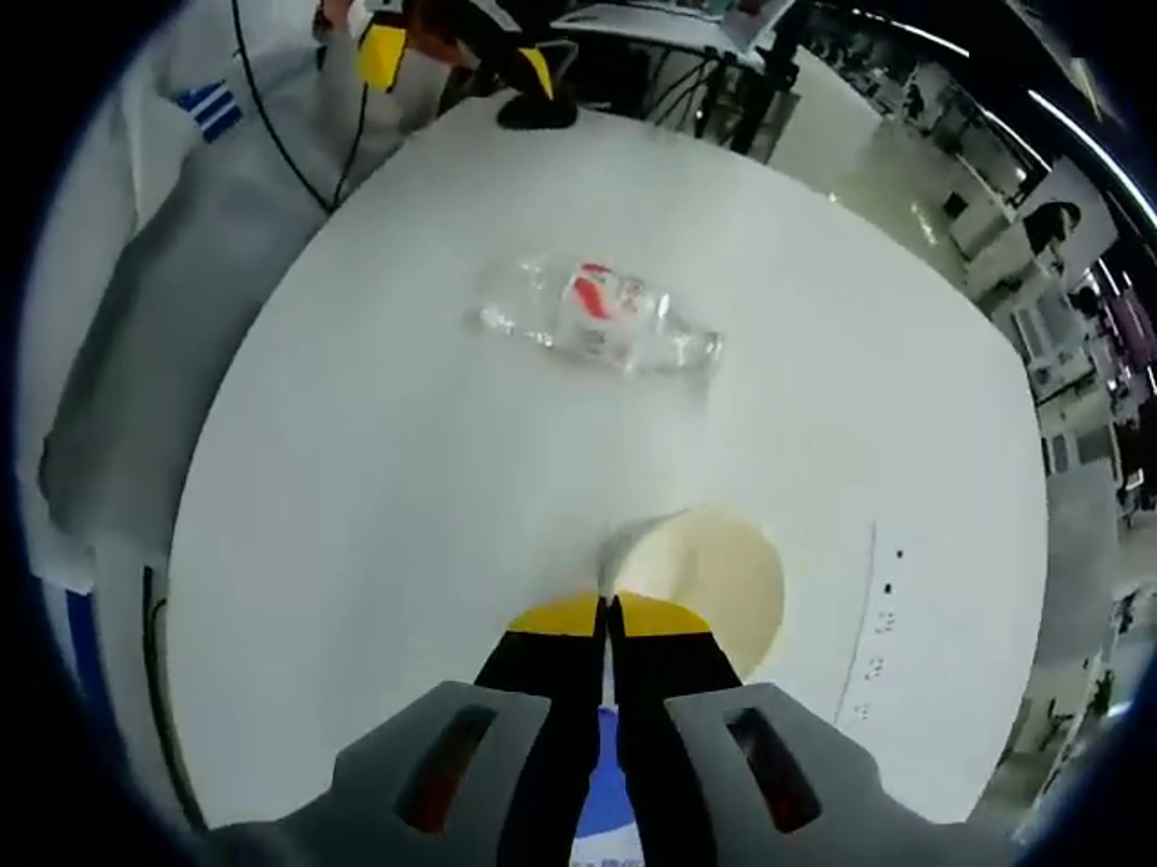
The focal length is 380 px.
> Do you know how wide the bottle is? Use cm.
5.8 cm
> What depth does the camera see the bottle at? Use cm.
21.3 cm
